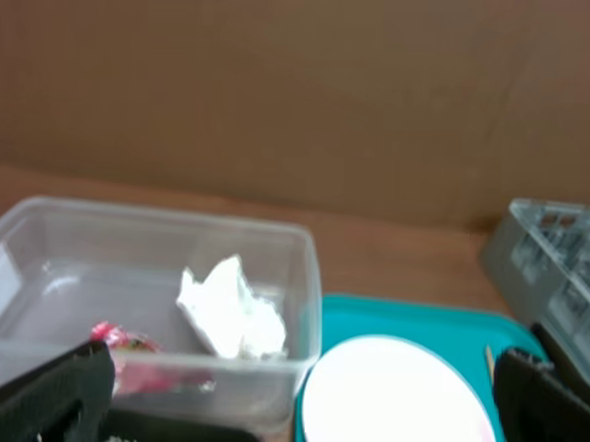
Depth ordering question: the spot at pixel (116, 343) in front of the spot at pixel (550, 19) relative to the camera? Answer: Yes
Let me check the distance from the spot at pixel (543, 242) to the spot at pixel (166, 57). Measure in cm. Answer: It's about 56.8 cm.
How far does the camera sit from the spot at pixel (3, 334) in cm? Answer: Roughly 39.8 cm from the viewpoint.
